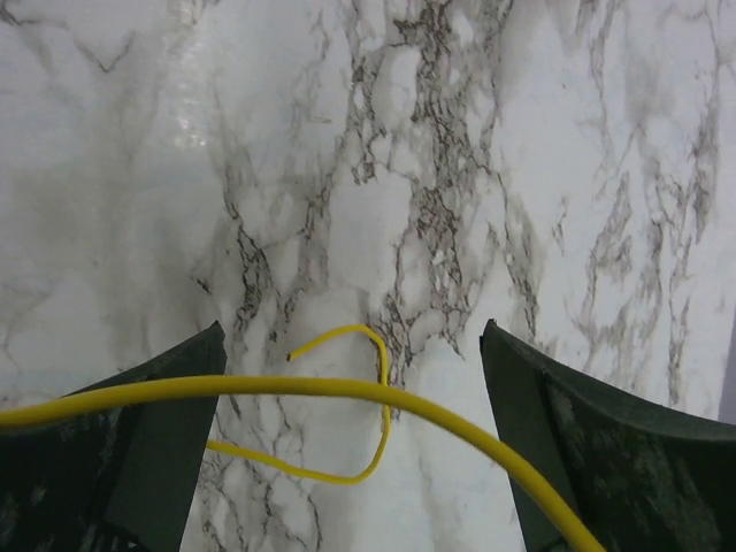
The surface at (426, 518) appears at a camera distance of 247 millimeters.
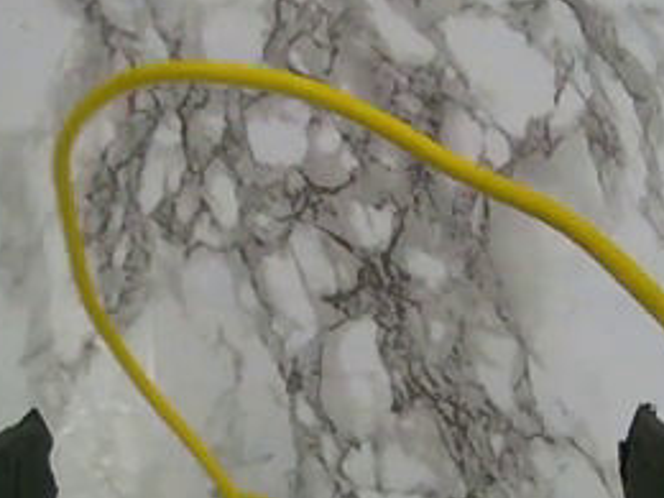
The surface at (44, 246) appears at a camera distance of 317 millimeters.
